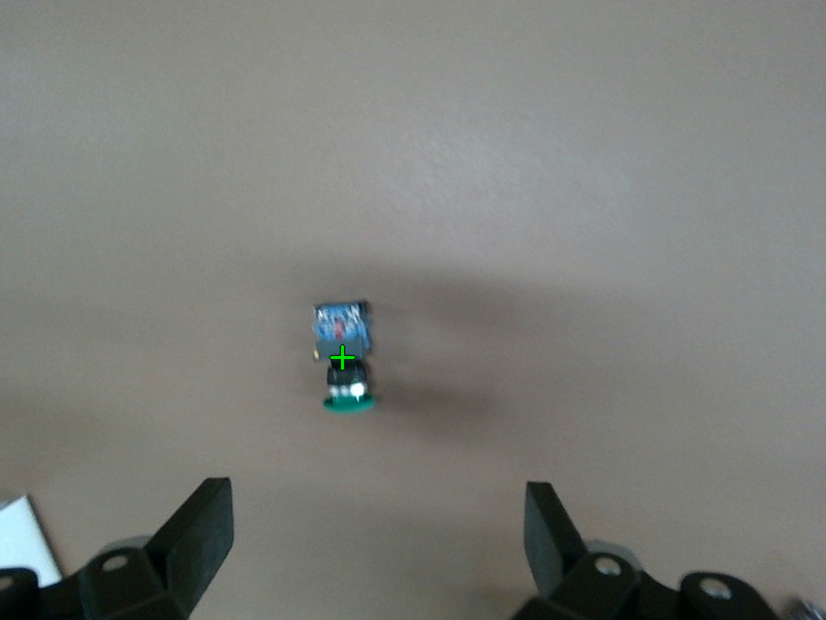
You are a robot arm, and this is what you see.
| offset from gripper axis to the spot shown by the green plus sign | left 39 mm / up 6 mm |
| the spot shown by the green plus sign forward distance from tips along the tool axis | 189 mm |
